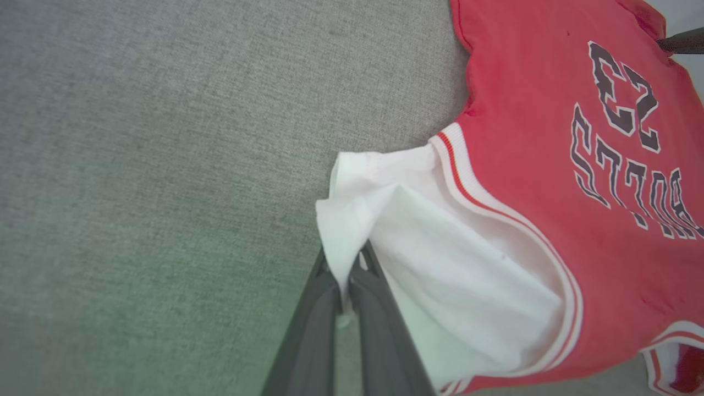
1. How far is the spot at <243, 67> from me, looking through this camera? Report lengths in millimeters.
approximately 113mm
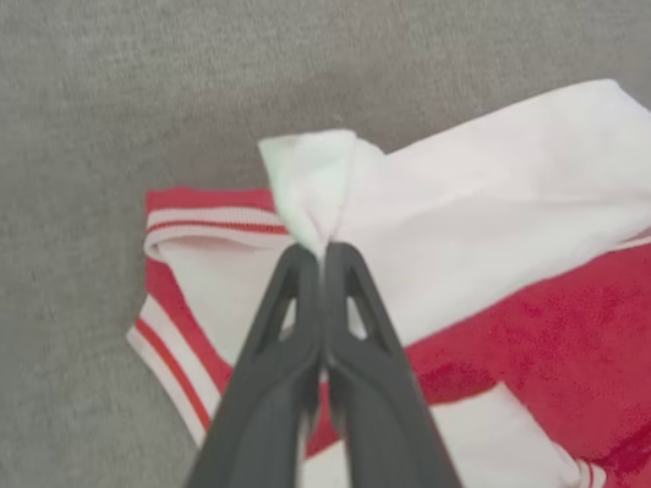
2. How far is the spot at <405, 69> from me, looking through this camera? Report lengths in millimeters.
approximately 255mm
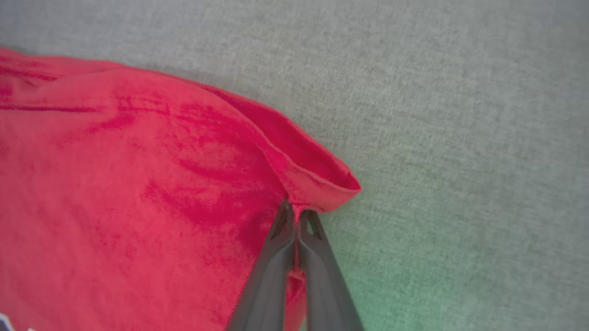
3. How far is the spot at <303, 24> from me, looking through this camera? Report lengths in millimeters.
approximately 110mm
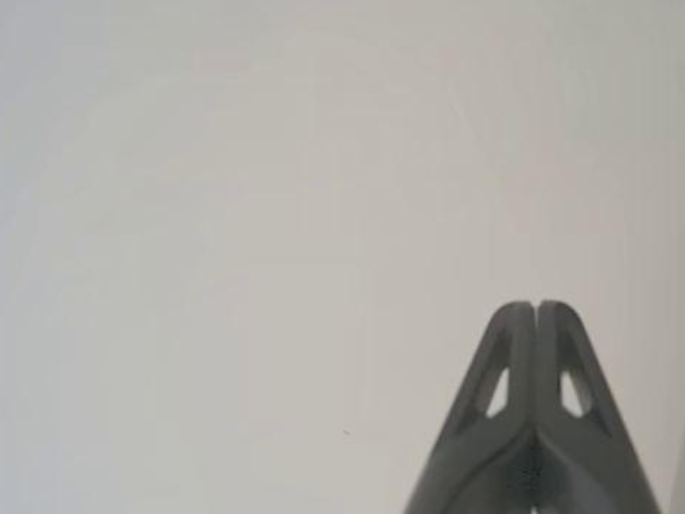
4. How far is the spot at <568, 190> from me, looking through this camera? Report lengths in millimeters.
approximately 636mm
